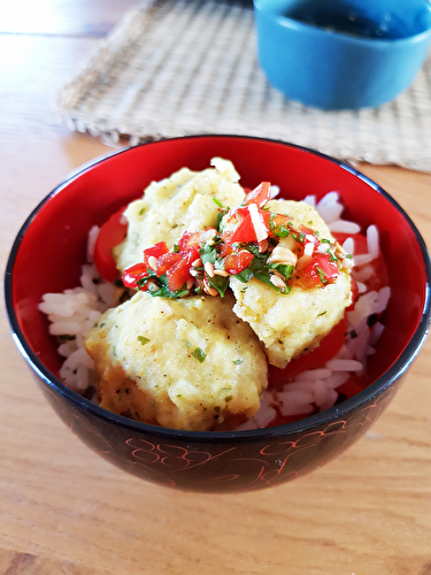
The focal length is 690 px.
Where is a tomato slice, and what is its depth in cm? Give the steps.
Location: (313, 355)
Edges: (270, 383), (346, 330)
Size in pixels = √((346 − 270)² + (383 − 330)²) = 93 px
Physical size ≈ 2.7 cm
Depth = focal length × physical size / size in pixels = 690 × 2.7 / 93 = 20.0 cm
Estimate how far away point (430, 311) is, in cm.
17.9
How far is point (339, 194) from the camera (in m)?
0.230
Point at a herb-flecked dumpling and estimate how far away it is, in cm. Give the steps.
Location: (178, 361)
Edges: (86, 343), (266, 382)
Size in pixels = √((266 − 86)² + (382 − 343)²) = 184 px
Physical size ≈ 4.8 cm
Depth = focal length × physical size / size in pixels = 690 × 4.8 / 184 = 18.0 cm
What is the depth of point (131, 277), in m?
0.197
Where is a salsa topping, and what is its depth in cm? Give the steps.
Location: (239, 253)
Edges: (124, 271), (338, 244)
Size in pixels = √((338 − 124)² + (271 − 244)²) = 216 px
Physical size ≈ 5.6 cm
Depth = focal length × physical size / size in pixels = 690 × 5.6 / 216 = 17.9 cm
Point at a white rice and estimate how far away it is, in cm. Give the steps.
Location: (294, 390)
Edges: (49, 328), (384, 328)
Size in pixels = 384 − 49 = 335 px
Physical size ≈ 10.1 cm
Depth = focal length × physical size / size in pixels = 690 × 10.1 / 335 = 20.8 cm
